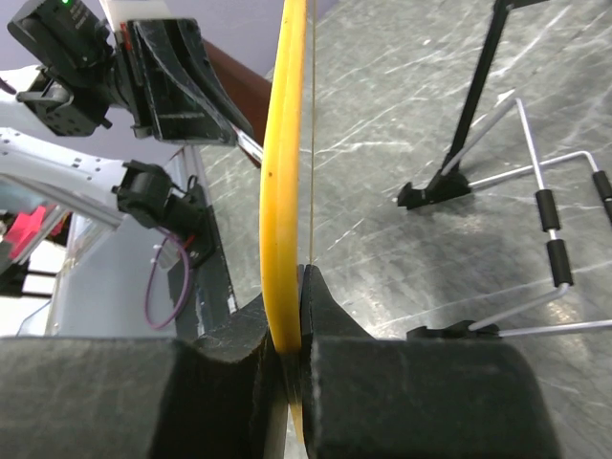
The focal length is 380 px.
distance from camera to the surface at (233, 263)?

571mm

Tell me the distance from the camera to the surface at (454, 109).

443mm

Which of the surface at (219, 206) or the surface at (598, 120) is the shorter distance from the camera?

the surface at (598, 120)

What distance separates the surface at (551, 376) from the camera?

272mm

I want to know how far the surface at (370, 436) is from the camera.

29mm

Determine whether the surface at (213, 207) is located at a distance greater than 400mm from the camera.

yes

